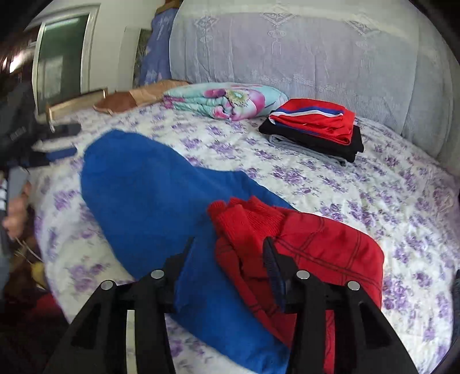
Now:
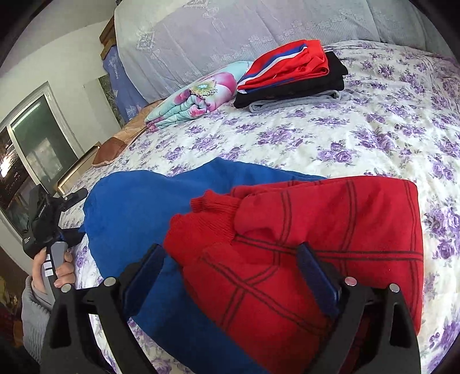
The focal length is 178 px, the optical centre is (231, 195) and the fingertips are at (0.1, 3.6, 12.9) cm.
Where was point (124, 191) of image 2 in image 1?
[138, 156]
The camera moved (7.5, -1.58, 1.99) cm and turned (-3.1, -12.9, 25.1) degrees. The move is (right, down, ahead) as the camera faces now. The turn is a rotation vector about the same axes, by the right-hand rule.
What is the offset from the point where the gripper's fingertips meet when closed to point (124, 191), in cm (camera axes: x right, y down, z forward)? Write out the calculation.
Match in image 1: (138, 156)
Lens distortion: too large to triangulate
Depth ≈ 23.9 cm
Right of the camera ≈ -16.6 cm
Down from the camera ≈ -0.7 cm
Offset = (right, down, depth) − fingertips = (-16.6, -0.7, 23.9) − (0.1, 3.6, 12.9) = (-16.7, -4.3, 11.0) cm
Would closing now pinch that exact spot? no
